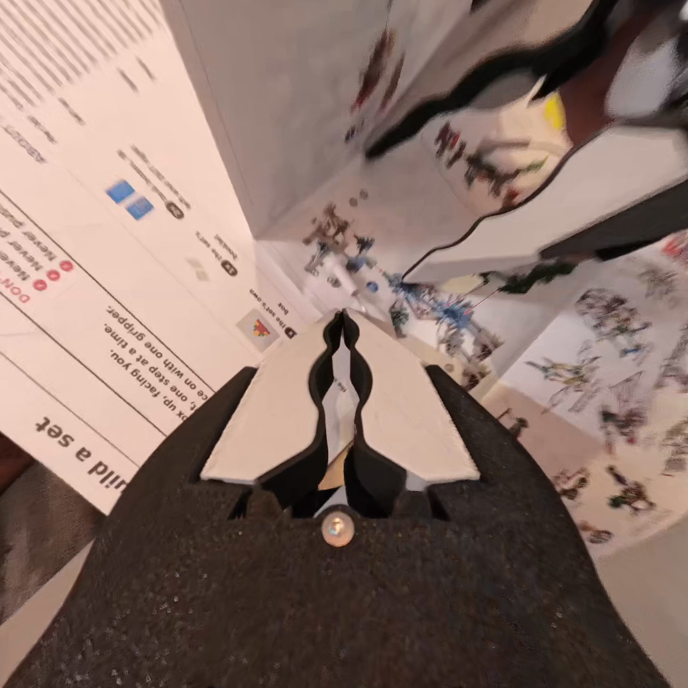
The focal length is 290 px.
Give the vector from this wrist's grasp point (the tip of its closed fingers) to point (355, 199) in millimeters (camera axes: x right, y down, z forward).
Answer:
(6, -63, 5)

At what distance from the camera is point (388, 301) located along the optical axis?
16.0 centimetres

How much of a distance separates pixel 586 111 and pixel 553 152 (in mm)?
75

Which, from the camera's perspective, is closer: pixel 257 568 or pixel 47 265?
pixel 257 568

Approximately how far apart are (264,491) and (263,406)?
2.6cm

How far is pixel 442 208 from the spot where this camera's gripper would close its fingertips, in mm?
87

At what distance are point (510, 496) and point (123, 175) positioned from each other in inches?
7.27

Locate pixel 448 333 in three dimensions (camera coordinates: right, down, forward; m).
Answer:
(0.057, -0.006, 0.158)

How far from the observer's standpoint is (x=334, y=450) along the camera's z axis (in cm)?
15.5

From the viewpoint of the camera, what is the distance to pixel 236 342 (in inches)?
5.63

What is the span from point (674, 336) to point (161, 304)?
26.3 centimetres

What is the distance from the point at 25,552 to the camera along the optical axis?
1270 millimetres

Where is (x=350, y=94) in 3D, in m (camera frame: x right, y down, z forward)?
(0.003, -0.098, 0.113)

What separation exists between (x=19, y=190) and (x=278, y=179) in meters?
0.108

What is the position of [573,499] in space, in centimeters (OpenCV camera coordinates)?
(11.9, 8.1, 15.0)

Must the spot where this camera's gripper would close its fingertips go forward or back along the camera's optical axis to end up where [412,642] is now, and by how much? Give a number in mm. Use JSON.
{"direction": "back", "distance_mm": 112}

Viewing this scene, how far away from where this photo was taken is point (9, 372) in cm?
12.1

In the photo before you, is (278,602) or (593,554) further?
(593,554)

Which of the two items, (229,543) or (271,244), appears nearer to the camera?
(229,543)

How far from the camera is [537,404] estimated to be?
0.149 metres

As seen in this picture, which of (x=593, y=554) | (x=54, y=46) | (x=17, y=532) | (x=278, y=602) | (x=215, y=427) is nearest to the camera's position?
(x=278, y=602)

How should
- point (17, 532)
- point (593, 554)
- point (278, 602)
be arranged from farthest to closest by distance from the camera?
point (17, 532) > point (593, 554) > point (278, 602)

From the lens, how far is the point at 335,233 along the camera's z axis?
0.154 m

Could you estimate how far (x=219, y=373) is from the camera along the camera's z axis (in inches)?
5.56

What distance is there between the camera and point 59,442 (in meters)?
0.126

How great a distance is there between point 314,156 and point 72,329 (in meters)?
0.130

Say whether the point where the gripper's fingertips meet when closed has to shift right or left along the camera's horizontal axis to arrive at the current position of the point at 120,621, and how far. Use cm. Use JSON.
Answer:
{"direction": "left", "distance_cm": 3.2}
